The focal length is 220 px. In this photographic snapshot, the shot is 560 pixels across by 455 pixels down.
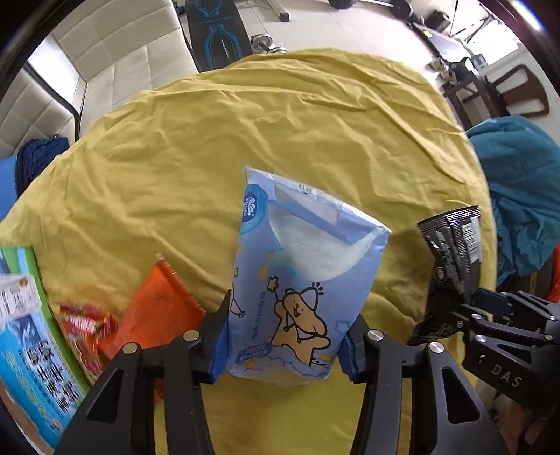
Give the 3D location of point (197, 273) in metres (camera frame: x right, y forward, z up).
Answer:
(-0.058, 0.140, -0.025)

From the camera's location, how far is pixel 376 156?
0.15 m

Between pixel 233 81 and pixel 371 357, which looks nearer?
pixel 371 357

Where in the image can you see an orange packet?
[161,315]

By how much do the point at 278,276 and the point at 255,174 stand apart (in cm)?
4.1

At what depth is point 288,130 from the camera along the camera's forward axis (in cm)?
14.3

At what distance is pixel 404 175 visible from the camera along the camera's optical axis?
15.3 cm

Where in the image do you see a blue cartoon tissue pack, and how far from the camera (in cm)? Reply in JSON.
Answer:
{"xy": [300, 280], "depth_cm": 8.4}

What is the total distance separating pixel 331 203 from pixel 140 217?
0.433 ft

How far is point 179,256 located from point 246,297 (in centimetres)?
7.7

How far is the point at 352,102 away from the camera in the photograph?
148mm

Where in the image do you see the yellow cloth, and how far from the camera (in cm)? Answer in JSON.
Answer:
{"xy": [244, 139], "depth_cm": 14.0}

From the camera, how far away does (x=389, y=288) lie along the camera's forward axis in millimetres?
149

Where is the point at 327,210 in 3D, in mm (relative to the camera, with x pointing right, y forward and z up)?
(18, 80, 10)

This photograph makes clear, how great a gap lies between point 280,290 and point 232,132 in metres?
0.12

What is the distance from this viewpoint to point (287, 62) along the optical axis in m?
0.14

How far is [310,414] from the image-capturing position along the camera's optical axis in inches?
5.97

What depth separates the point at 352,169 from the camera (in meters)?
0.15

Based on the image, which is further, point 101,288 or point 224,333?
point 101,288

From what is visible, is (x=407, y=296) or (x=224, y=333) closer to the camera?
(x=224, y=333)
